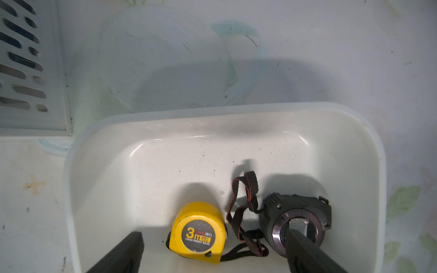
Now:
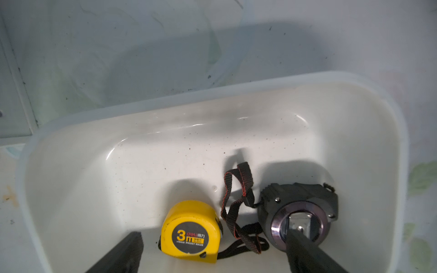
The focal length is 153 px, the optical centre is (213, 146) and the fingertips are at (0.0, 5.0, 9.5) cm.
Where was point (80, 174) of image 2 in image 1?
[106, 168]
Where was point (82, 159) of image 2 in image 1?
[111, 155]
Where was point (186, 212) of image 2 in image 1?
[196, 211]
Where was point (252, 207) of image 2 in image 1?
[255, 212]
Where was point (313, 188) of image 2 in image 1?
[310, 199]
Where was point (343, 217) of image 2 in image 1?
[335, 226]
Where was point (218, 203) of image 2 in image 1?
[224, 207]
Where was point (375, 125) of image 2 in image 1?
[360, 147]
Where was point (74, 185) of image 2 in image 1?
[102, 176]
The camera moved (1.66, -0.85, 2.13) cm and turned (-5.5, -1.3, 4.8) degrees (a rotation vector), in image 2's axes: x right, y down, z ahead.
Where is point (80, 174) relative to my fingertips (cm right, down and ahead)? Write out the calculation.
In image 1: (106, 168)
Lens distortion: small
Corrected for the turn = (106, 168) rotated by (5.5, 1.3, -4.8) degrees = (114, 161)
Disparity in x = 114 - 80 = 34 px
Pixels from centre = 114 - 213 = -99 px
Depth = (focal length × move right - pixels from centre × move ahead) / disparity = (153 × 1.66 - (-99) × 2.13) / 34 = (253.98 - (-210.87)) / 34 = 464.85 / 34 = 13.7 cm
Right of the camera ≈ -12.0 cm
Down from the camera ≈ 2.3 cm
Offset = (right, down, depth) - fingertips = (-12.0, 2.3, 13.7) - (0.0, 5.0, 9.5) = (-12.0, -2.7, 4.2) cm
If I closed now, would that point be between the fingertips? no
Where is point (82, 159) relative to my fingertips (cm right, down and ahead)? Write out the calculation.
In image 1: (111, 155)
Lens distortion: small
Corrected for the turn = (111, 155) rotated by (5.5, 1.3, -4.8) degrees = (117, 149)
Disparity in x = 117 - 82 = 35 px
Pixels from centre = 117 - 213 = -96 px
Depth = (focal length × move right - pixels from centre × move ahead) / disparity = (153 × 1.66 - (-96) × 2.13) / 35 = (253.98 - (-204.48)) / 35 = 458.46 / 35 = 13.1 cm
Right of the camera = (x - centre x) × depth / focal length = (82 - 213) × 13.1 / 153 = -11.2 cm
Down from the camera = (y - centre y) × depth / focal length = (159 - 146) × 13.1 / 153 = 1.1 cm
Offset = (right, down, depth) - fingertips = (-11.2, 1.1, 13.1) - (0.0, 5.0, 9.5) = (-11.2, -3.9, 3.6) cm
If I closed now, would that point be between the fingertips? no
